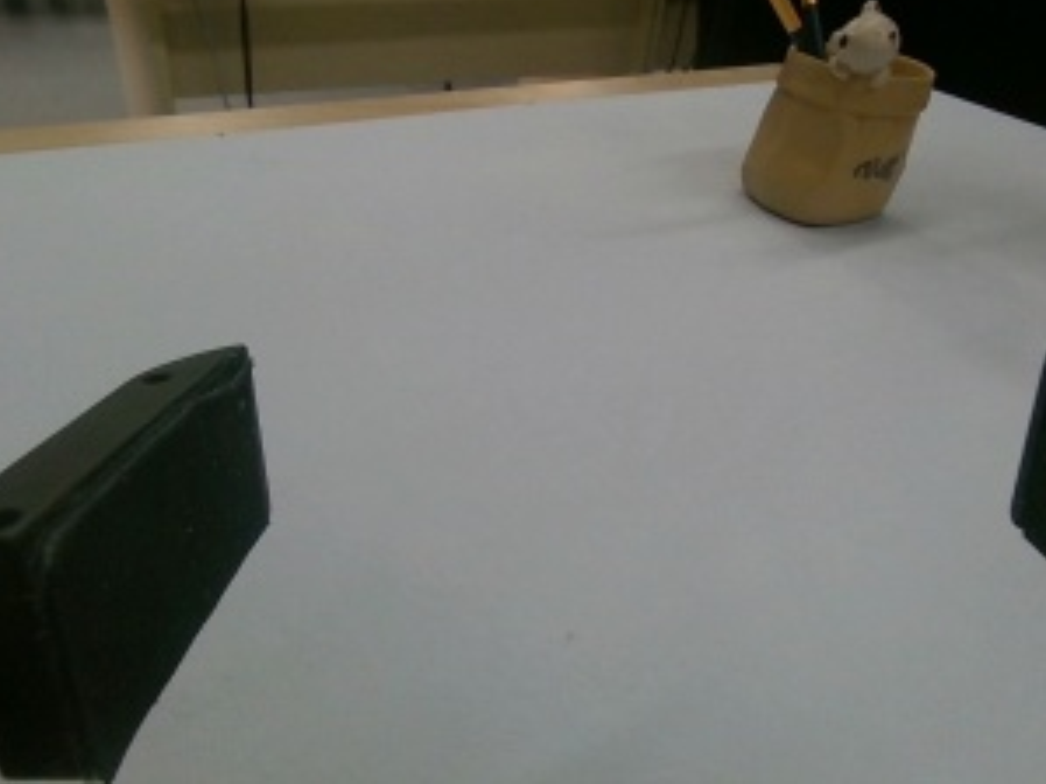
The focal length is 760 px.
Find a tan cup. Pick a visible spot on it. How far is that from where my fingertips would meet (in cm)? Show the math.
Where the fingertips would meet: at (627, 377), depth ≈ 11.2 cm
Tan cup: at (830, 145), depth ≈ 37.2 cm
Forward = object depth - fingertip depth = 37.2 - 11.2 = 26.0 cm
Right of the fingertips ≈ 12.3 cm
Down from the fingertips ≈ -11.0 cm
Distance = sqrt(forward^2 + right^2 + down^2) = sqrt(26.0^2 + 12.3^2 + (-11.0)^2) = 30.8 cm
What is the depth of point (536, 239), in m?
0.35
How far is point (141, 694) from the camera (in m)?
0.07
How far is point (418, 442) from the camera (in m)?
0.23
